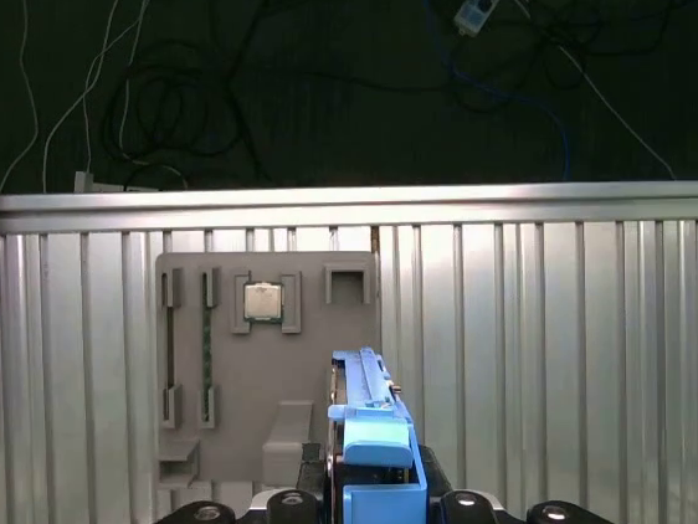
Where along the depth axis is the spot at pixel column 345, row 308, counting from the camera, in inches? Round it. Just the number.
18
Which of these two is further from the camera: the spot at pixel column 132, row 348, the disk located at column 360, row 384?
spot at pixel column 132, row 348
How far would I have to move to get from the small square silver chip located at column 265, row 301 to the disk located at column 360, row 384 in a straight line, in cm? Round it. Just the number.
28
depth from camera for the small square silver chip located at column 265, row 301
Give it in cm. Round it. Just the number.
45
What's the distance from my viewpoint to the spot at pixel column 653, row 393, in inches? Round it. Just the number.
19
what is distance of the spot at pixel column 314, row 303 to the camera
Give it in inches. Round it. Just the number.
18
